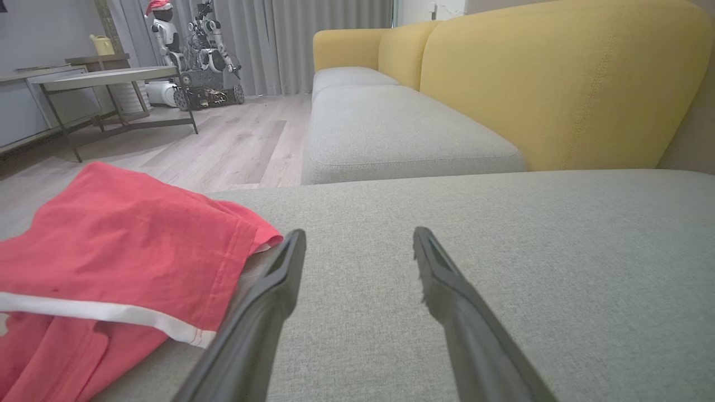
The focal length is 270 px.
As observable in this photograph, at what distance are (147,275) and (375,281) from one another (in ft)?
0.586

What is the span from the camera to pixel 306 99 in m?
3.146

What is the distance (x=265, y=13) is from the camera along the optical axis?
3.064 meters

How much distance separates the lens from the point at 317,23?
318.2cm

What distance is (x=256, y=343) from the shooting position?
0.214 ft

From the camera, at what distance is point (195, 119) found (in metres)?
2.441

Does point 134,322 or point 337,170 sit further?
point 337,170

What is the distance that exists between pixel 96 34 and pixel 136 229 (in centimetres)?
359.5

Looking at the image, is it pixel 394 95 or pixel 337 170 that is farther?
pixel 394 95

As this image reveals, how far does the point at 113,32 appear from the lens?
7.916 feet

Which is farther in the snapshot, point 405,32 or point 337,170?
point 405,32

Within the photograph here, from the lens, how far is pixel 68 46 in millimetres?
2108

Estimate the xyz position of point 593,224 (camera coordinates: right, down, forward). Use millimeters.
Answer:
(283, 13, 318)

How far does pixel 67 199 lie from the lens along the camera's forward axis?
21.3cm

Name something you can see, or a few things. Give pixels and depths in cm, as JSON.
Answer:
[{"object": "garment", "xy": [112, 268], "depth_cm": 17.9}, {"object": "low table", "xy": [106, 78], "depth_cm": 152.1}]

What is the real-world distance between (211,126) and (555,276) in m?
2.513

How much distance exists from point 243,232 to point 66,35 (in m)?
3.327

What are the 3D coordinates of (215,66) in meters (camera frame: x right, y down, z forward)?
(-1.519, -1.573, 2.868)
